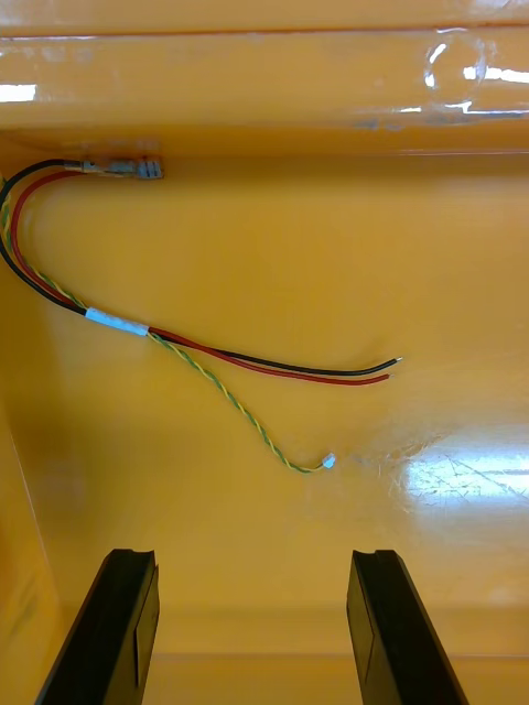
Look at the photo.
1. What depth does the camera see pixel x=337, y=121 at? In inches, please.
3.3 in
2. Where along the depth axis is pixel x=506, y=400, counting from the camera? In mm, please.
183 mm
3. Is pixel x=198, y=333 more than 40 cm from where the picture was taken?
no
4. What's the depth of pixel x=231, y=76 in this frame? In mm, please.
81 mm
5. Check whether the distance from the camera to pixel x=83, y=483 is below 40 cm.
yes
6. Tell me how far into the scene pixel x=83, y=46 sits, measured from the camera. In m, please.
0.079 m
